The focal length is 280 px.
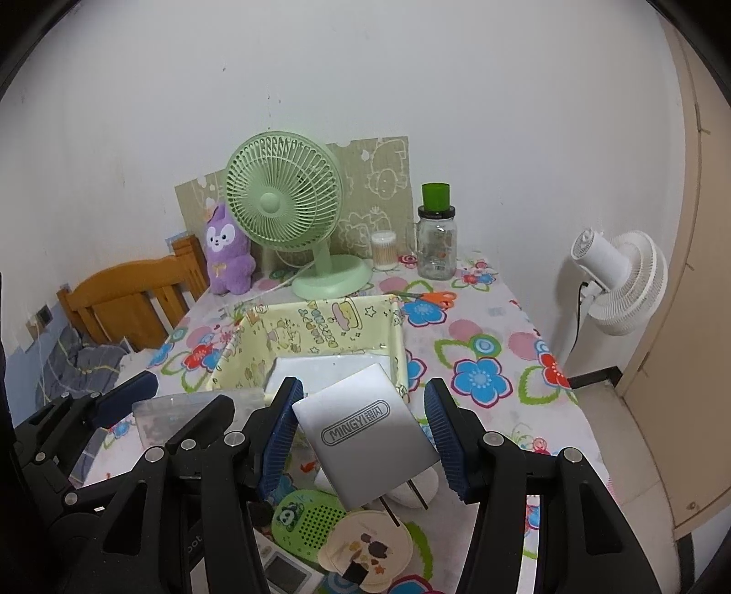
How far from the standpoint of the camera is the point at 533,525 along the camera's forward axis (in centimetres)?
17.2

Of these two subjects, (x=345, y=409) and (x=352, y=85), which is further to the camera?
(x=352, y=85)

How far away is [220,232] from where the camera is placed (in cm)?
57.5

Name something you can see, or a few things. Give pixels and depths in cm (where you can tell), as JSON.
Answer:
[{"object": "bin", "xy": [320, 320], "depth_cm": 36.4}, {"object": "white fan", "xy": [612, 279]}, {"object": "white MINGYI charger", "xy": [370, 434], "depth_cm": 9.3}, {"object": "round disc", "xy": [366, 544], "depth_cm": 18.2}, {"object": "green panda gadget", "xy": [311, 521], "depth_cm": 21.3}]

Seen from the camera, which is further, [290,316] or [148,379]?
[290,316]

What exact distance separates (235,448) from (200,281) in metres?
0.75

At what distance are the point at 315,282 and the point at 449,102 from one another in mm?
501

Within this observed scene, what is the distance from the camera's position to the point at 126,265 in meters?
0.65

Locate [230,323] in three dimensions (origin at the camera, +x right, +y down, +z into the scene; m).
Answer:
(-0.266, 0.020, 0.522)

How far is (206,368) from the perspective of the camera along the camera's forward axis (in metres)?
0.42

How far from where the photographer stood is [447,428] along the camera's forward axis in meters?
0.09

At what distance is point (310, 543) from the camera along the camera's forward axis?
7.52 inches

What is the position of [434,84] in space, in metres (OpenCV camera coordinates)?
(0.154, -0.493, 0.445)

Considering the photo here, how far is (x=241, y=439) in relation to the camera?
7.3 cm

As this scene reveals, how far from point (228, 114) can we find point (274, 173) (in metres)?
0.33

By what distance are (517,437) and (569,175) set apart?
675mm

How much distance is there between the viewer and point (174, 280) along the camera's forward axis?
68.8cm
